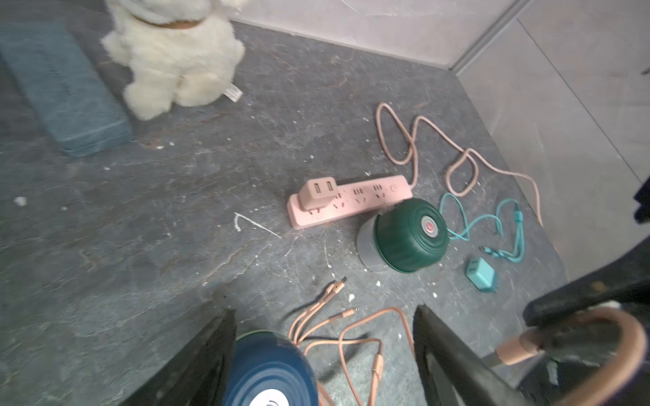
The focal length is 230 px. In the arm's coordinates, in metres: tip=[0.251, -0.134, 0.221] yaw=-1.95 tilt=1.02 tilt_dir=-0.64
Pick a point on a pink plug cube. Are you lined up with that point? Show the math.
Pink plug cube: pixel (319, 192)
Where the gripper would land if lowered straight down: (255, 325)
Error right in the image: about 0.049 m
Error up in the image: about 0.137 m
Image right, in the arm's axes = (cos(yaw), sin(yaw)) = (cos(-1.95), sin(-1.95)) = (-0.370, -0.929)
Image up, in the arm's axes = (-sin(yaw), cos(yaw)) = (0.929, -0.370)
Move = error right * image right + error up * image up = 0.049 * (-0.370, -0.929) + 0.137 * (0.929, -0.370) = (0.109, -0.096) m
Goal = tip + move = (0.251, -0.134) + (0.109, -0.096) = (0.360, -0.230) m
Length of the move = sqrt(0.109^2 + (-0.096)^2) = 0.145 m
Lined up (within 0.02 m)? 0.145 >= 0.02, so no
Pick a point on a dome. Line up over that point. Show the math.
Dome: pixel (268, 373)
Where the gripper would land if lowered straight down: (255, 325)
Error right in the image: about -0.002 m
Error up in the image: about -0.029 m
Image right, in the arm's axes = (cos(yaw), sin(yaw)) = (cos(-1.95), sin(-1.95)) = (-0.370, -0.929)
Image up, in the arm's axes = (-sin(yaw), cos(yaw)) = (0.929, -0.370)
Move = error right * image right + error up * image up = -0.002 * (-0.370, -0.929) + (-0.029) * (0.929, -0.370) = (-0.026, 0.013) m
Goal = tip + move = (0.251, -0.134) + (-0.026, 0.013) = (0.225, -0.121) m
Length of the move = sqrt((-0.026)^2 + 0.013^2) = 0.029 m
Lined up before the move (within 0.02 m)? 0.029 >= 0.02, so no
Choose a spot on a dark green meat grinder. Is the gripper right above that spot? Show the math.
Dark green meat grinder: pixel (405, 235)
Where the gripper would land if lowered straight down: (255, 325)
Error right in the image: about 0.146 m
Error up in the image: about 0.086 m
Image right, in the arm's axes = (cos(yaw), sin(yaw)) = (cos(-1.95), sin(-1.95)) = (-0.370, -0.929)
Image up, in the arm's axes = (-sin(yaw), cos(yaw)) = (0.929, -0.370)
Move = error right * image right + error up * image up = 0.146 * (-0.370, -0.929) + 0.086 * (0.929, -0.370) = (0.026, -0.167) m
Goal = tip + move = (0.251, -0.134) + (0.026, -0.167) = (0.277, -0.301) m
Length of the move = sqrt(0.026^2 + (-0.167)^2) = 0.169 m
Lined up (within 0.02 m)? 0.169 >= 0.02, so no
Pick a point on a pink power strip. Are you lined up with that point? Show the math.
Pink power strip: pixel (351, 200)
Where the gripper would land if lowered straight down: (255, 325)
Error right in the image: about 0.119 m
Error up in the image: about 0.160 m
Image right, in the arm's axes = (cos(yaw), sin(yaw)) = (cos(-1.95), sin(-1.95)) = (-0.370, -0.929)
Image up, in the arm's axes = (-sin(yaw), cos(yaw)) = (0.929, -0.370)
Move = error right * image right + error up * image up = 0.119 * (-0.370, -0.929) + 0.160 * (0.929, -0.370) = (0.105, -0.170) m
Goal = tip + move = (0.251, -0.134) + (0.105, -0.170) = (0.356, -0.304) m
Length of the move = sqrt(0.105^2 + (-0.170)^2) = 0.200 m
Lined up (within 0.02 m)? 0.200 >= 0.02, so no
